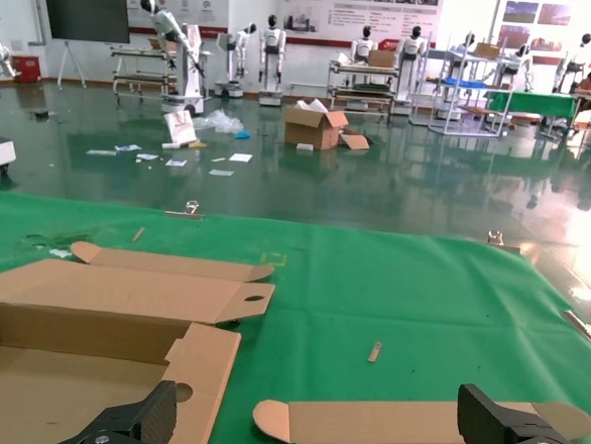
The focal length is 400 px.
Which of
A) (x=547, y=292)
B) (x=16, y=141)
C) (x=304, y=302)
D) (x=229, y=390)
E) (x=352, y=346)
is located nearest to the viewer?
(x=229, y=390)

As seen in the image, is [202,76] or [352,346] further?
[202,76]

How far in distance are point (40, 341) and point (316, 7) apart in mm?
6214

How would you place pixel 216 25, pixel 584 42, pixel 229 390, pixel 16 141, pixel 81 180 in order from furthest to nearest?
pixel 216 25 → pixel 584 42 → pixel 16 141 → pixel 81 180 → pixel 229 390

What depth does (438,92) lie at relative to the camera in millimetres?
5304

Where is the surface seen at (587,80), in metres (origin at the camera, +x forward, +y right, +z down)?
(4.918, 3.655, -1.775)

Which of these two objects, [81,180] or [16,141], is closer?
[81,180]

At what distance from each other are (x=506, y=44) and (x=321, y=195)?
13.194 feet

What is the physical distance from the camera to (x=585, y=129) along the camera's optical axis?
5380mm

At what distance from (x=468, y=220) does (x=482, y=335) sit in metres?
2.672

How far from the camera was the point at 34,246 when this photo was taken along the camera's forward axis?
0.606 metres

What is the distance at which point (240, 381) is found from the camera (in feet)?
1.300

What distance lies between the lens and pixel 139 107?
541.3 cm

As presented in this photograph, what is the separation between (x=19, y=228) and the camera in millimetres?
654

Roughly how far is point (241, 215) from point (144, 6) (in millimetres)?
3550

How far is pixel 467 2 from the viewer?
527.8 centimetres

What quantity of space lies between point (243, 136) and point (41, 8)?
399.5 cm

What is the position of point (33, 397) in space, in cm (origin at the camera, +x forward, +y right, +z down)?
(35.5, -23.9, 16.0)

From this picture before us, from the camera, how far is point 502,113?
5127 millimetres

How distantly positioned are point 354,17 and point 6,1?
192.38 inches

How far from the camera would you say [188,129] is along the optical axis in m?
3.957

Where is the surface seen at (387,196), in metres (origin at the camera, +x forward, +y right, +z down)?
(3.250, 0.755, -0.210)
